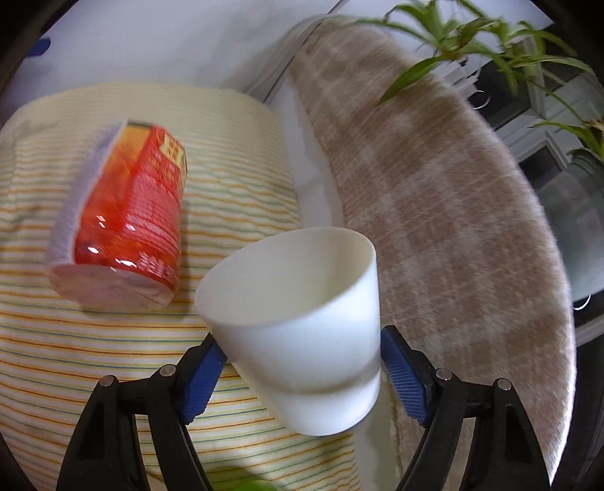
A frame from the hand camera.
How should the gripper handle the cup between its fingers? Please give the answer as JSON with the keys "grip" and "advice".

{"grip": "gentle, from both sides", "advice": "Squeeze only enough to stop it slipping, and keep it level when setting it down."}

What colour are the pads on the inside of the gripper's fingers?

The pads are blue.

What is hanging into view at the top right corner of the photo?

A leafy plant

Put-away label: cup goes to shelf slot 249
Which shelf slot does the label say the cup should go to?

Slot 249

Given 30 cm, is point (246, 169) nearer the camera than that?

yes

